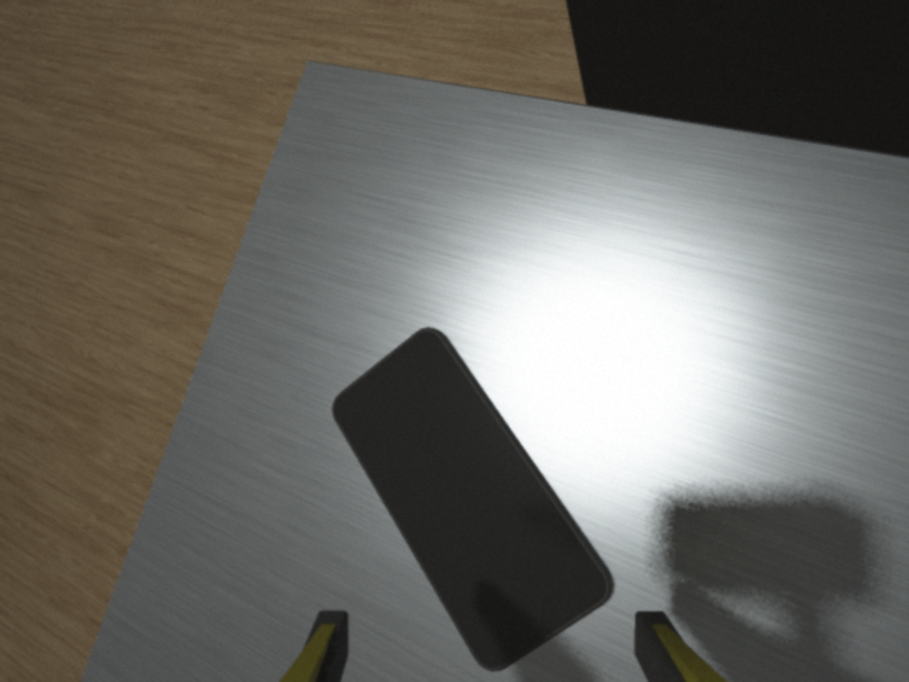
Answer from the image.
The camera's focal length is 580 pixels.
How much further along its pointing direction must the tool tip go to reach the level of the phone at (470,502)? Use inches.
Close to 4.3 inches.
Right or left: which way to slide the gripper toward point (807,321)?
From what I can see, right.
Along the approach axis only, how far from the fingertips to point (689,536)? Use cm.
Looks like 8.8 centimetres.
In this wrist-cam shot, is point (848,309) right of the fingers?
Yes.
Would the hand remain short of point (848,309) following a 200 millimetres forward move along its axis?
No.
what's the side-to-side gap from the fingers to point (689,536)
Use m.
0.085 metres to the right, more or less.
